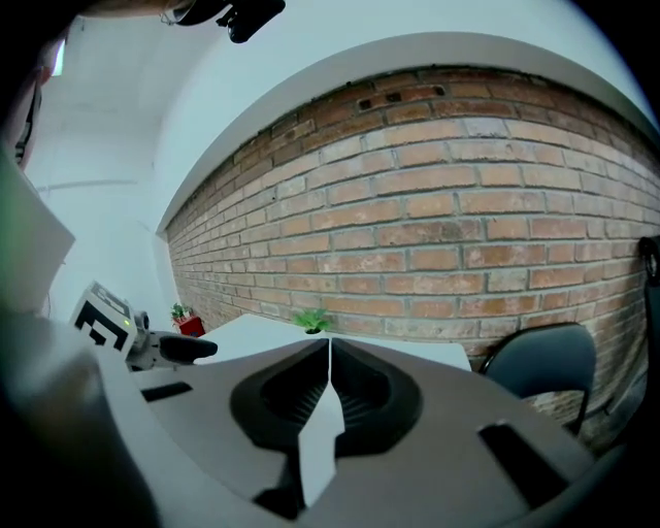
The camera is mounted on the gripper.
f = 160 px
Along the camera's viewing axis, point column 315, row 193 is 40 cm out.
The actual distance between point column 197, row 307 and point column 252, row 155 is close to 128 cm.
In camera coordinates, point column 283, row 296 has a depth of 52 cm.
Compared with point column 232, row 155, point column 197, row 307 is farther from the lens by 52 cm.
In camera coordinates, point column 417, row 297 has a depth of 33 cm.
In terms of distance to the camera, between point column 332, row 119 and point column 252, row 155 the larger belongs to point column 252, row 155.
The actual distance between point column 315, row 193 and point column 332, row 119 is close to 22 cm.
